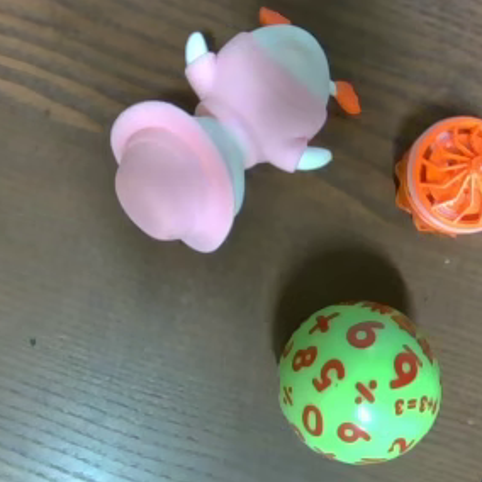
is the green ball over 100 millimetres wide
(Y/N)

N

